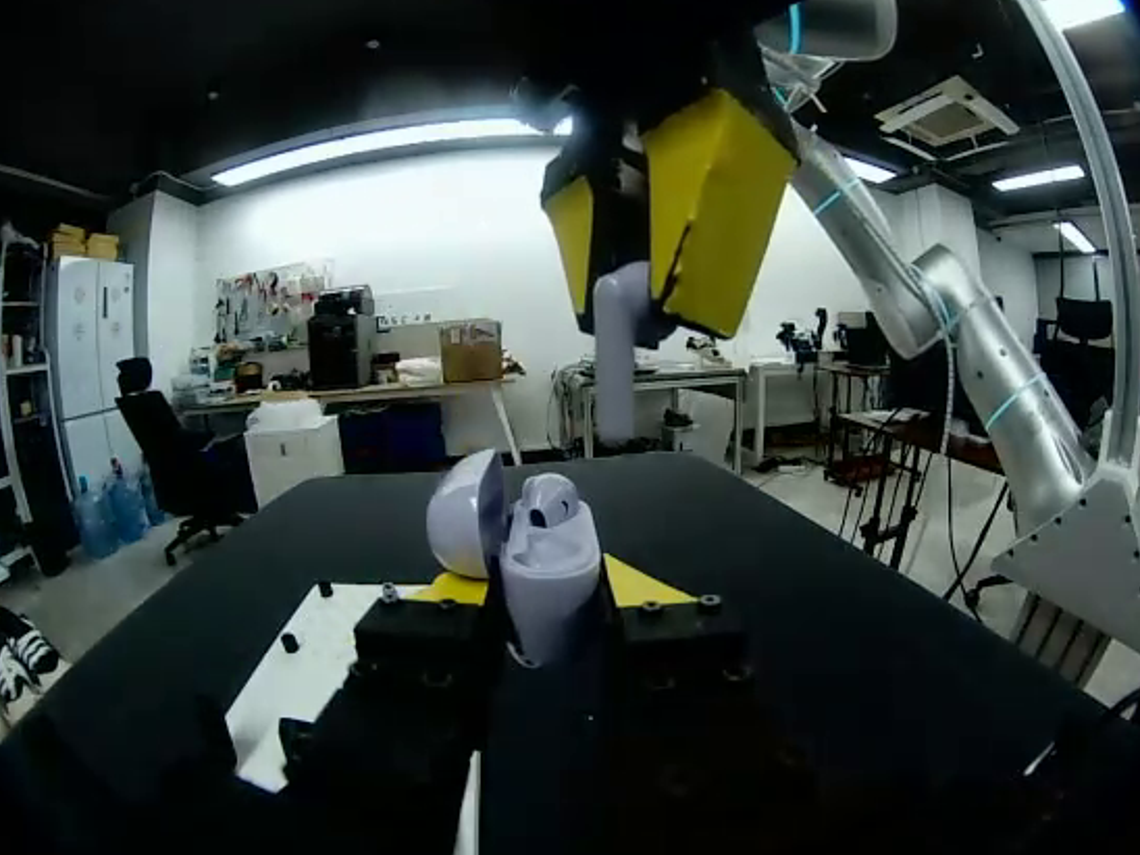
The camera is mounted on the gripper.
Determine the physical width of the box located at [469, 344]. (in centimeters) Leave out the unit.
32.9
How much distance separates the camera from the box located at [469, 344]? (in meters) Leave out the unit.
2.414
